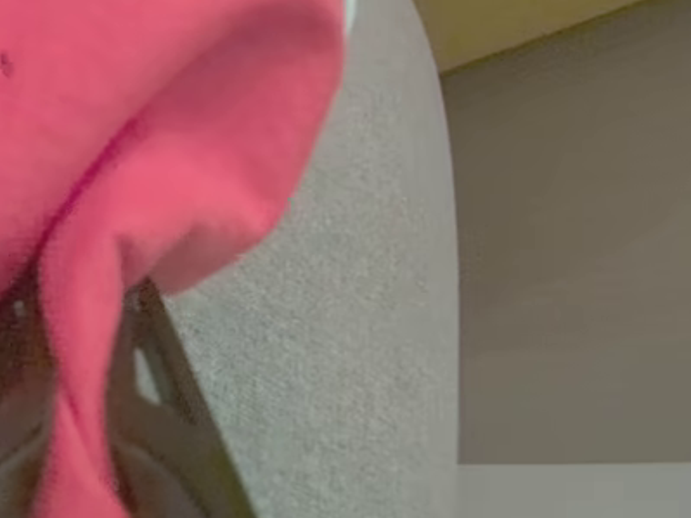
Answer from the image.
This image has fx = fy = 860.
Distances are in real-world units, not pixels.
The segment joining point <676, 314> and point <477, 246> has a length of 115mm.
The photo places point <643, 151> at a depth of 514mm.
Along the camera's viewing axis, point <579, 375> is 539mm out.
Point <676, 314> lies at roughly 481mm from the camera.
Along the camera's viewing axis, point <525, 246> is 539mm out.
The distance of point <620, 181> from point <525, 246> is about 59mm.
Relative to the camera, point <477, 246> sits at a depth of 558mm.
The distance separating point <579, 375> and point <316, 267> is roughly 342mm.
